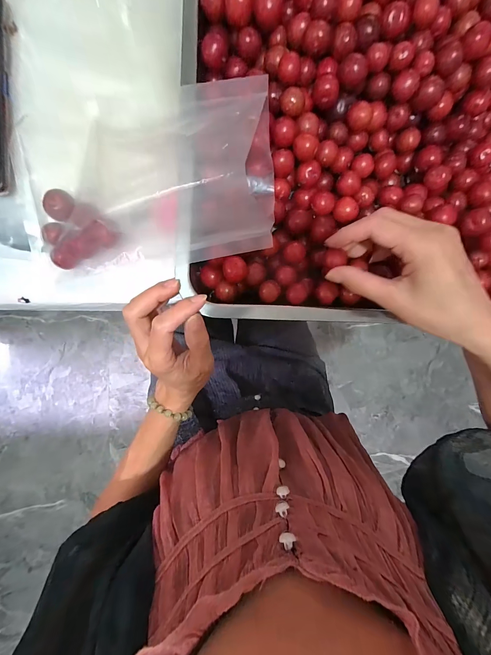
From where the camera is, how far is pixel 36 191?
25.9 cm

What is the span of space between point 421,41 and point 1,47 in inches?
14.87

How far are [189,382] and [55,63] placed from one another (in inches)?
12.31

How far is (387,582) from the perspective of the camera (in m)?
0.168

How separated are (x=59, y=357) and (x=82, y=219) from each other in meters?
0.981

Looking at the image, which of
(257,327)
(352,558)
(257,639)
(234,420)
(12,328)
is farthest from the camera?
(12,328)

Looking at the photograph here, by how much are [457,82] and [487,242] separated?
15.6cm

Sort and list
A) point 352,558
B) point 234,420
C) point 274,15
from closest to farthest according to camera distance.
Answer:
point 352,558 < point 274,15 < point 234,420

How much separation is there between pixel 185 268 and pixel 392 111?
0.256 meters

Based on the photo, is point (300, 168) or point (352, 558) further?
point (300, 168)

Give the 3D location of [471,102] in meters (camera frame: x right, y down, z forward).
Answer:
(0.230, -0.229, 0.289)

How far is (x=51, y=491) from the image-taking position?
3.498ft

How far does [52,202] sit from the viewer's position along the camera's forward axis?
25.4cm

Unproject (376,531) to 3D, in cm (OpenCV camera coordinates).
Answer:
(9.5, 14.8, 20.5)

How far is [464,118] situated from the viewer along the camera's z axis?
286 millimetres

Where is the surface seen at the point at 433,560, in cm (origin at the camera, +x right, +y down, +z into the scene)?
(12.7, 15.8, 19.2)

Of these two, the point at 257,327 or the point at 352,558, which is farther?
the point at 257,327

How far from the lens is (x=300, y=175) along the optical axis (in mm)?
278

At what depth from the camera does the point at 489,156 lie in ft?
0.932

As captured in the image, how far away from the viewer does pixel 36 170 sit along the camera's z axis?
25.6 cm

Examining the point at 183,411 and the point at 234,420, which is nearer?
the point at 183,411

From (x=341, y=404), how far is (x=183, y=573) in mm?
1123

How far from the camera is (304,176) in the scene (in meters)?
0.277
